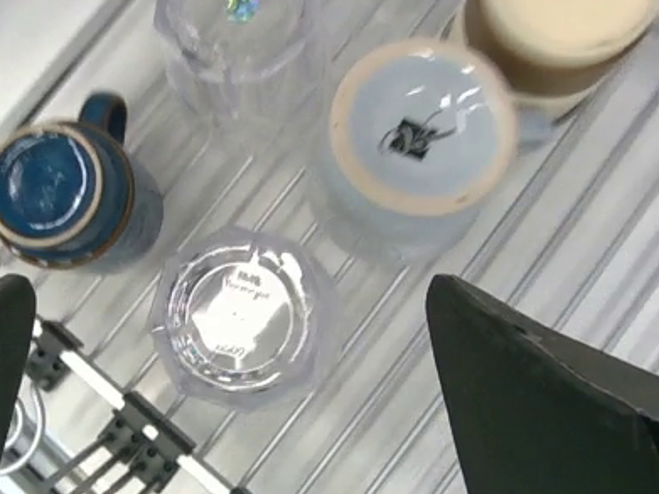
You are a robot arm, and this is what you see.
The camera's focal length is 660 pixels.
**Question:** is the spot at pixel column 174, row 270 further away than 300 mm from cam
Write 1 for yes and 0 for no.
**Answer:** 0

**Question:** At which pixel can you see any black clips, and how far away, in millimeters?
**Answer:** column 120, row 437, 305 mm

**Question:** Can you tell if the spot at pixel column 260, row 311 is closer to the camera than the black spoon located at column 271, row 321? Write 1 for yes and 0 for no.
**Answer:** Not in this picture.

**Question:** Please tell me the depth of the spot at pixel column 21, row 400 as seen from the camera. Use millimeters.
**Answer:** 356

